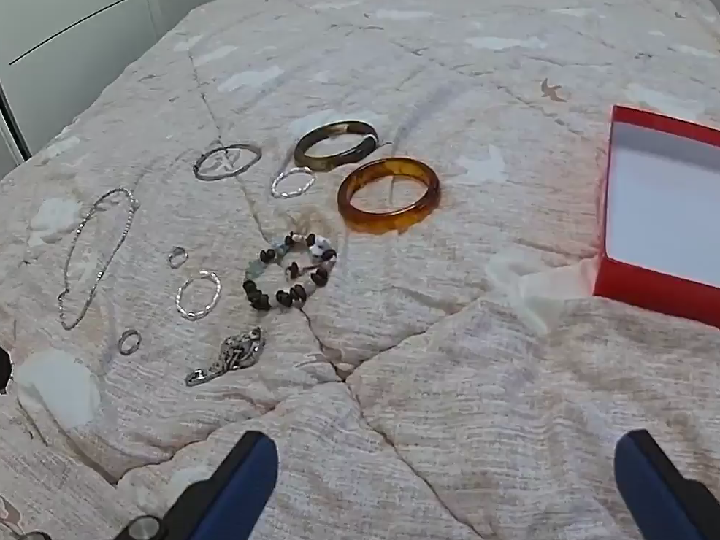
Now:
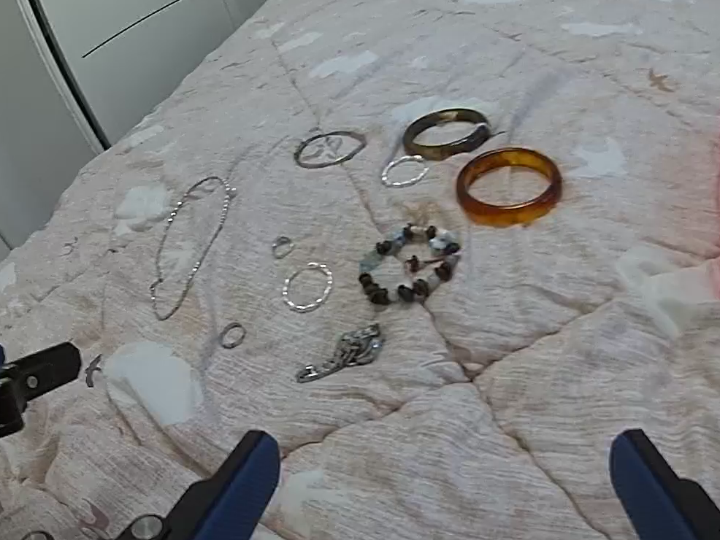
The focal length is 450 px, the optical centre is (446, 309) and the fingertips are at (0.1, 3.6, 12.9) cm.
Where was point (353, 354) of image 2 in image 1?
[236, 358]
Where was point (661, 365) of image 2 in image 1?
[528, 361]
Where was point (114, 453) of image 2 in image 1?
[25, 453]
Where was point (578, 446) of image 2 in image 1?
[440, 439]
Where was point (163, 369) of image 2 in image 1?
[66, 375]
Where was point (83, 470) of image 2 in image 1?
out of view
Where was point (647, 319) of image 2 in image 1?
[512, 317]
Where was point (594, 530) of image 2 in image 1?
[456, 521]
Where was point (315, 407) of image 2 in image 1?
[200, 408]
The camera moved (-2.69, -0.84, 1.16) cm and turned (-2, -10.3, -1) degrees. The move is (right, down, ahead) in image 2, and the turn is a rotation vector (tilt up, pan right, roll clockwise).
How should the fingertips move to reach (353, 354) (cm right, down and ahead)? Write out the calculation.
Match in image 1: (236, 358)
Lens distortion: too large to triangulate
Depth by eye ≈ 26.0 cm
Right of the camera = (x − centre x) × depth ÷ focal length = (353 − 446) × 26.0 ÷ 450 = -5.4 cm
Down from the camera = (y − centre y) × depth ÷ focal length = (354 − 309) × 26.0 ÷ 450 = 2.6 cm
Offset = (right, down, depth) − fingertips = (-5.4, 2.6, 26.0) − (0.1, 3.6, 12.9) = (-5.5, -1.0, 13.1) cm
Between the fingers? no
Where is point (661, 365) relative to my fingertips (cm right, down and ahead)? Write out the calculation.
Match in image 1: (528, 361)
Lens distortion: too large to triangulate
Depth by eye ≈ 20.3 cm
Right of the camera ≈ 10.7 cm
Down from the camera ≈ 2.8 cm
Offset = (right, down, depth) − fingertips = (10.7, 2.8, 20.3) − (0.1, 3.6, 12.9) = (10.6, -0.8, 7.4) cm
Between the fingers? no
